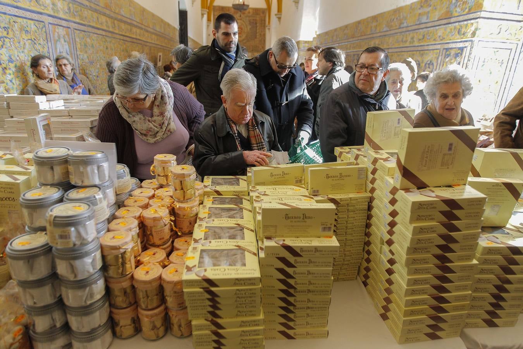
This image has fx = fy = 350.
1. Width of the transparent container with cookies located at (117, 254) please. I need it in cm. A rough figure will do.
About 8 cm.
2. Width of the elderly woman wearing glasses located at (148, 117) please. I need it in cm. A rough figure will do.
About 46 cm.
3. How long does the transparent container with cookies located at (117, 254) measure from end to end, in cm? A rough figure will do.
About 12 cm.
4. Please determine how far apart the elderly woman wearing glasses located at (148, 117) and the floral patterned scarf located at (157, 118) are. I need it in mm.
About 39 mm.
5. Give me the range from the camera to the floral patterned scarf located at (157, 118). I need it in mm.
About 1506 mm.
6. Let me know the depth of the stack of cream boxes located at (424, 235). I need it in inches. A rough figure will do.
About 39 in.
